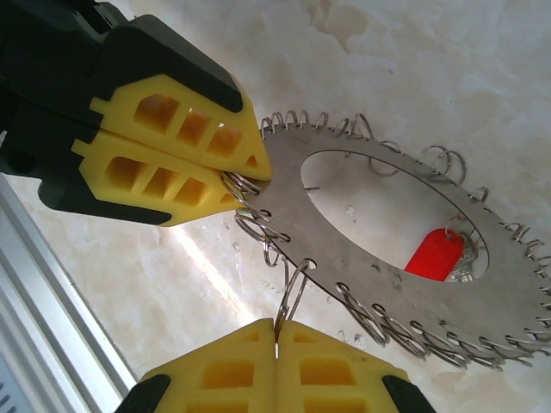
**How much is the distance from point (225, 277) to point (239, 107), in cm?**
15.7

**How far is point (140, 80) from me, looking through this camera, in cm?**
8.1

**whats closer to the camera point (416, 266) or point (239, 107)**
point (239, 107)

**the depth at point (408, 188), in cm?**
21.0

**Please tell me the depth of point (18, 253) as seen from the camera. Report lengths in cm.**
27.9

